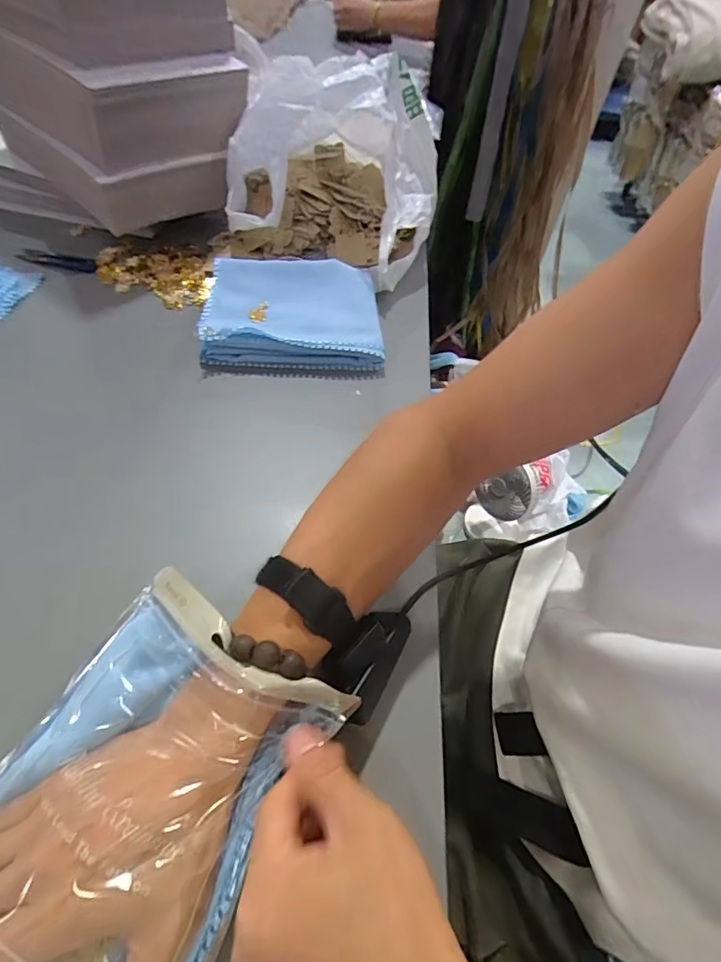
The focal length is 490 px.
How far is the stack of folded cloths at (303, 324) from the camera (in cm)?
54.5
